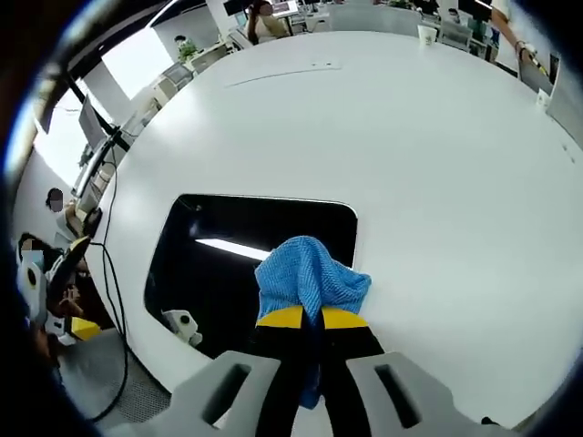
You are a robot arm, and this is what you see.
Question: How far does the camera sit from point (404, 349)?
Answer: 10.3 cm.

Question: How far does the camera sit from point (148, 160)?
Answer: 30.9 cm.

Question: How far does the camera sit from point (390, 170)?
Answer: 16.8 cm.

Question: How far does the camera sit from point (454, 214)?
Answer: 13.5 cm.

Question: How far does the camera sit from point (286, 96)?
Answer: 26.7 cm.

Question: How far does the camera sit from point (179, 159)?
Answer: 26.2 cm.

